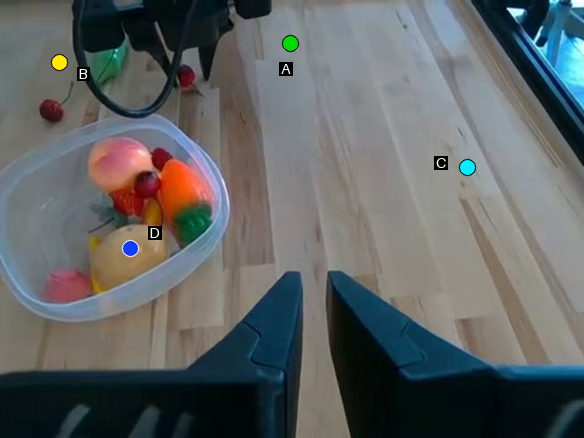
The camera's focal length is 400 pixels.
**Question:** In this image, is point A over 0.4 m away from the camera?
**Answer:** Yes

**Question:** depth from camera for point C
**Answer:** Roughly 0.401 m

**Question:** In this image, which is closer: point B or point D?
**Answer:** Point D

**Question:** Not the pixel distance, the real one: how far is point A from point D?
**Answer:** Roughly 0.358 m

